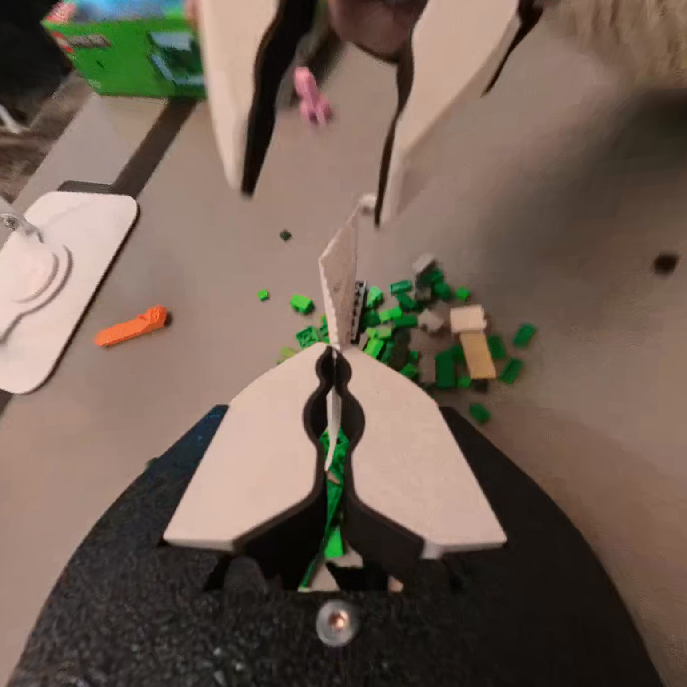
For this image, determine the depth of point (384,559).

It's 6.9 centimeters away.

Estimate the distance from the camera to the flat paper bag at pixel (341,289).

Estimated at 13.9 centimeters.

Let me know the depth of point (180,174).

Looks like 39.4 centimeters.

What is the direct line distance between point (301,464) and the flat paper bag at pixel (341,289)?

Close to 7.9 centimeters.

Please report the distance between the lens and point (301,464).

Estimated at 7.6 centimeters.

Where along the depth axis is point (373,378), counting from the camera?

The depth is 10.6 centimeters.

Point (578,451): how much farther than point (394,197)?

Depth difference is 9.5 centimeters.

